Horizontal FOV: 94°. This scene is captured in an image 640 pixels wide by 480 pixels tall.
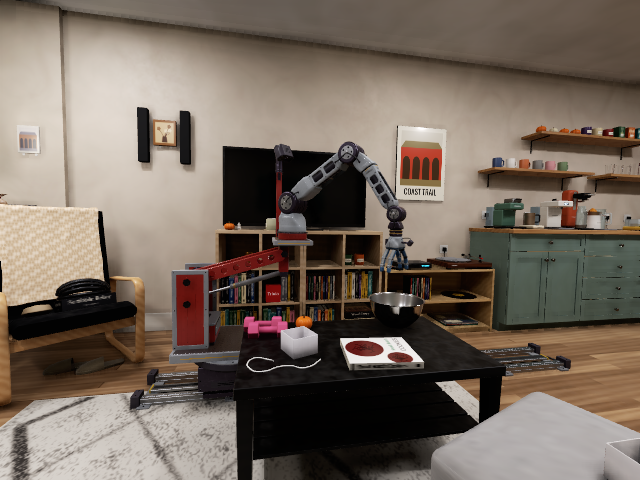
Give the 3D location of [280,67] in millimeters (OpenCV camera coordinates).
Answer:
(-337, -1473, 2560)

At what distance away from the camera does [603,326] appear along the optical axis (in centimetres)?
279.4

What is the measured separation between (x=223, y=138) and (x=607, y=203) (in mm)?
4069

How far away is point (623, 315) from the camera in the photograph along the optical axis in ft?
9.093

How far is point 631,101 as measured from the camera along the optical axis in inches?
128.69

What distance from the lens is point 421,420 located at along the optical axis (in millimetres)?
1134

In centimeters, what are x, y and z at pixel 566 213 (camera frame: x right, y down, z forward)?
(236.8, -25.5, 288.0)

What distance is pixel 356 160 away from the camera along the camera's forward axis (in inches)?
56.58

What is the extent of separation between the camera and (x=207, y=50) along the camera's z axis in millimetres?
2445

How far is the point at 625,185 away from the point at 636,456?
395.9 cm

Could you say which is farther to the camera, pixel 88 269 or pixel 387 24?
pixel 387 24

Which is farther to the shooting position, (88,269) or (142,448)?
(88,269)

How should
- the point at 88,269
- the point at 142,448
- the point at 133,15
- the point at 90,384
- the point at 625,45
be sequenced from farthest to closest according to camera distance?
the point at 625,45 > the point at 133,15 > the point at 88,269 > the point at 90,384 > the point at 142,448

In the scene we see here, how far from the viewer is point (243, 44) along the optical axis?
2.494 m

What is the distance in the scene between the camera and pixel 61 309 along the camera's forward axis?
1.666 metres

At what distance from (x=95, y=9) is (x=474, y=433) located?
336.2cm

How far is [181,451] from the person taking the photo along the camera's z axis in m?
1.198

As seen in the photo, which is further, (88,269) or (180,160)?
(180,160)

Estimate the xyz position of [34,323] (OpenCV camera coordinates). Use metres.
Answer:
(-1.396, 0.408, 1.465)

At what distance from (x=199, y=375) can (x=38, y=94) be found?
2.404 m

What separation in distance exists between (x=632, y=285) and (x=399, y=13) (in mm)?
3171

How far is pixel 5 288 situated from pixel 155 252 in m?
0.891

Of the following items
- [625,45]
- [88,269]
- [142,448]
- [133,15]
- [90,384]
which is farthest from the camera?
[625,45]
